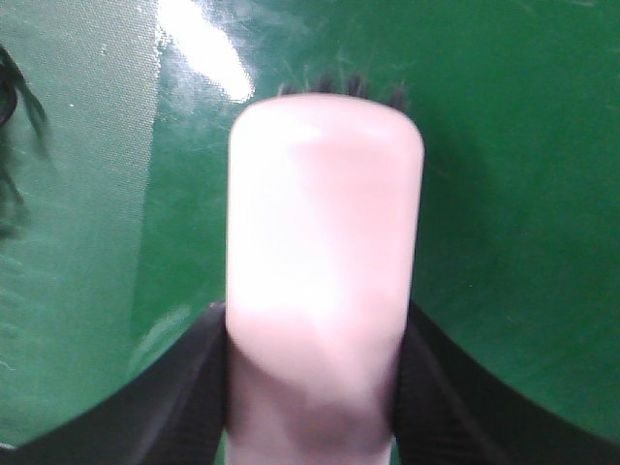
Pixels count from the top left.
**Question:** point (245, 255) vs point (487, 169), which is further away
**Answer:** point (487, 169)

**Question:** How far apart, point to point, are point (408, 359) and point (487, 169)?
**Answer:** 13.3 cm

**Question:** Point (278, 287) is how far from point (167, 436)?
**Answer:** 3.5 cm

